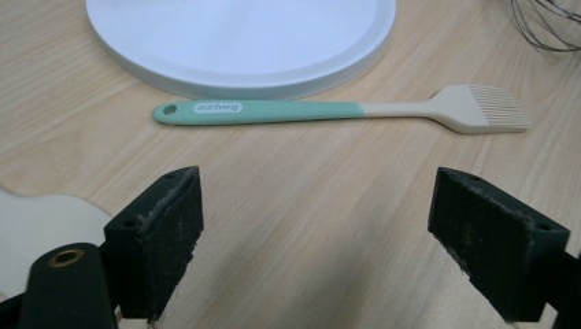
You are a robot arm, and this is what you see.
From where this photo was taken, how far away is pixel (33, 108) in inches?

About 6.1 inches.

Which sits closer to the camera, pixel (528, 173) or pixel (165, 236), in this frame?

Pixel (165, 236).

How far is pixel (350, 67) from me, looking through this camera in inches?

About 6.8 inches.

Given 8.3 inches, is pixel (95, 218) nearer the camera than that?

Yes.

